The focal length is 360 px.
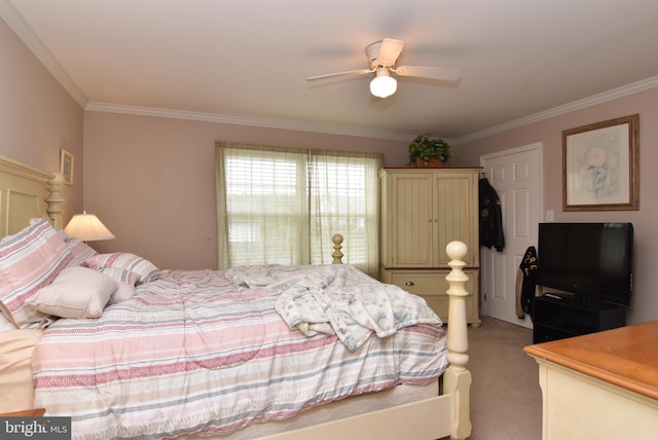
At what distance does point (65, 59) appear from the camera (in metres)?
2.58

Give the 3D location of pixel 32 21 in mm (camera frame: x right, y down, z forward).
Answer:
(-1751, -1175, 2102)

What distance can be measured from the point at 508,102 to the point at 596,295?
1.93m

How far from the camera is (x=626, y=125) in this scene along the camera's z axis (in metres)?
3.09

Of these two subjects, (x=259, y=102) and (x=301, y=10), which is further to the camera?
(x=259, y=102)

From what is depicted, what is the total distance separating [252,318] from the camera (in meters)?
1.57

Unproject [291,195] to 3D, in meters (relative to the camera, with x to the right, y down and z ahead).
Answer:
(-0.44, -0.28, 4.16)

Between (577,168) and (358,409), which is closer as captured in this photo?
(358,409)

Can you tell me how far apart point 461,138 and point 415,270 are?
6.74 feet

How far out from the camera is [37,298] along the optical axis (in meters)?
1.38

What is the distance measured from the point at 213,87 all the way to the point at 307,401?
2.67 m

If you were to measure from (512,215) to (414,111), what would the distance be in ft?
5.62

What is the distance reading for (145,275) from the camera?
7.55ft

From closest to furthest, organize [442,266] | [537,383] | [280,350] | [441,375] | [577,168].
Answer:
[280,350]
[441,375]
[537,383]
[577,168]
[442,266]

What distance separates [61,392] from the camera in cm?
126

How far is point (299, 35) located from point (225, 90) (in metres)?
1.19

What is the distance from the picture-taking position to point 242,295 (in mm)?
1951

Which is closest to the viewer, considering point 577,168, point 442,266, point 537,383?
point 537,383

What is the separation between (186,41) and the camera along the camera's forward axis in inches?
91.7

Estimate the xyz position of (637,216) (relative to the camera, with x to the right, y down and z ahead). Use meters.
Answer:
(2.63, -0.03, 3.04)

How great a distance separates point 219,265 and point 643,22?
3864 millimetres

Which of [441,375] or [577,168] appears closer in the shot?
[441,375]

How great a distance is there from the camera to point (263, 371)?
4.90ft
